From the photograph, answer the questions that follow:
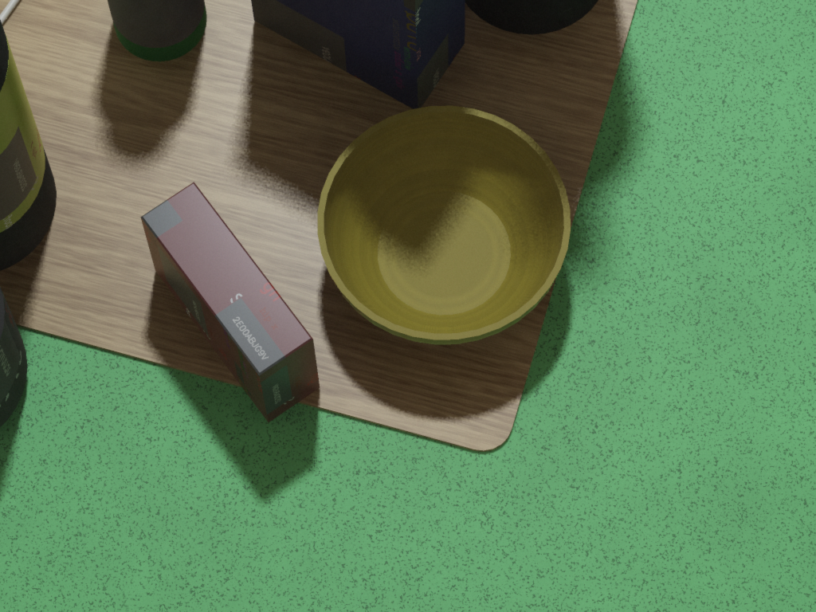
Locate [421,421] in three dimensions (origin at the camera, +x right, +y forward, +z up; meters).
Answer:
(0.006, 1.261, -0.053)

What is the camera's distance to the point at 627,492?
1250 millimetres

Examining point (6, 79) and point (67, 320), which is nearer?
point (6, 79)

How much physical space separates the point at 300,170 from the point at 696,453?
0.229 metres

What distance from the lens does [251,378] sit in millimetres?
1226

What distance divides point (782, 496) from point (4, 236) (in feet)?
1.215

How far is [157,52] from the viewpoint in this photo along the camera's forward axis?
1318 millimetres

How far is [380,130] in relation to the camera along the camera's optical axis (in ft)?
4.155

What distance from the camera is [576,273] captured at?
1287mm

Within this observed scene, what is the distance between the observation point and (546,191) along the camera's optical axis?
126.9 centimetres

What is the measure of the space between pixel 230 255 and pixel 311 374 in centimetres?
6.7

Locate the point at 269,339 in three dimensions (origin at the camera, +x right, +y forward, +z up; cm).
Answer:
(-6.0, 120.5, -1.5)

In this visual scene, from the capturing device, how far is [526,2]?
129.8 cm

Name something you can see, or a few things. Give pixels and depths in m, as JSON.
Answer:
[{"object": "bowl", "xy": [444, 225], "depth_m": 1.290}]

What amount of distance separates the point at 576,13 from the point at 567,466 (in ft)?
0.730

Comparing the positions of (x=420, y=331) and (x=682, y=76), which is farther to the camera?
(x=682, y=76)

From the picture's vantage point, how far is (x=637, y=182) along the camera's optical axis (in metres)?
1.303
